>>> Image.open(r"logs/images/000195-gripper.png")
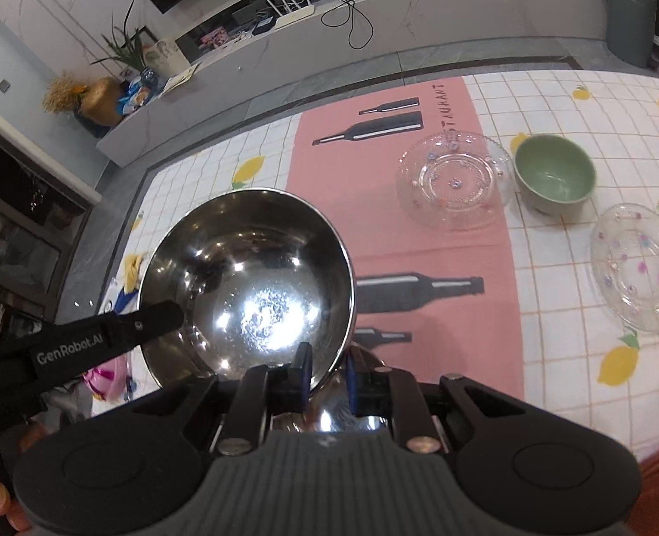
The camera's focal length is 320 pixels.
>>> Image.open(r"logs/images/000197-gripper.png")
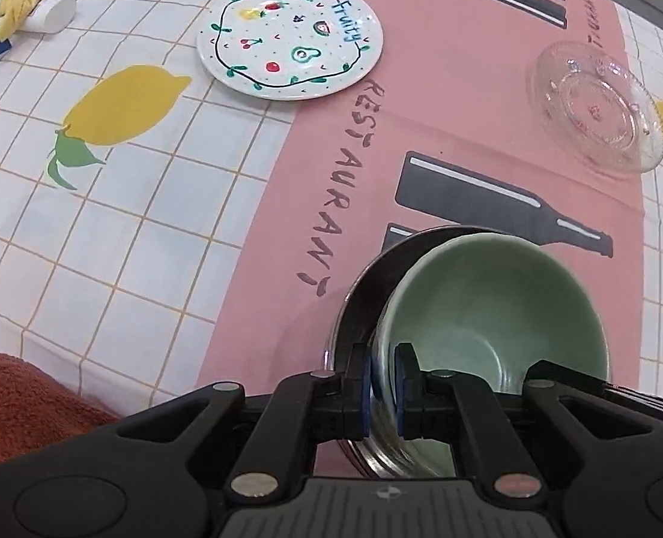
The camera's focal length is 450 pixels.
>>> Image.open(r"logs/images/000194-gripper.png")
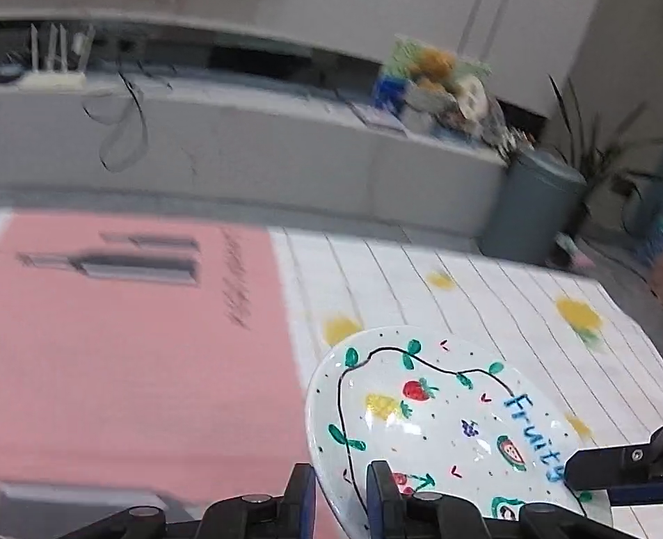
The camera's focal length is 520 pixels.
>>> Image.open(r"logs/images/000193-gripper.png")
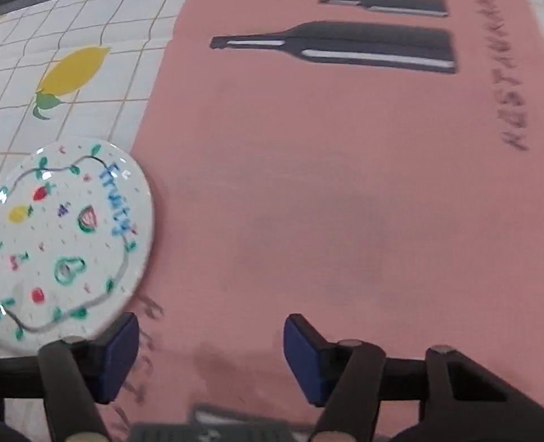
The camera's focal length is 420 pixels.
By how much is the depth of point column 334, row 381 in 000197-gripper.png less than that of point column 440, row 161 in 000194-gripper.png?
153.3 cm
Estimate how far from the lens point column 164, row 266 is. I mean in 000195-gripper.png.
approx. 16.8 cm
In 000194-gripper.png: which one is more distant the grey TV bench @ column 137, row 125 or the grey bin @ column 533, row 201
the grey bin
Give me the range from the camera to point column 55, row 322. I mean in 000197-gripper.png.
approx. 24.4 cm
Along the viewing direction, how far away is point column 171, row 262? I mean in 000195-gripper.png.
approx. 17.2 cm
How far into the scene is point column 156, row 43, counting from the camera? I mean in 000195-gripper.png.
approx. 131.2 cm
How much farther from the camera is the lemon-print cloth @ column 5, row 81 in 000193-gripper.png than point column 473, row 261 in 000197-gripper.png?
16.0 cm
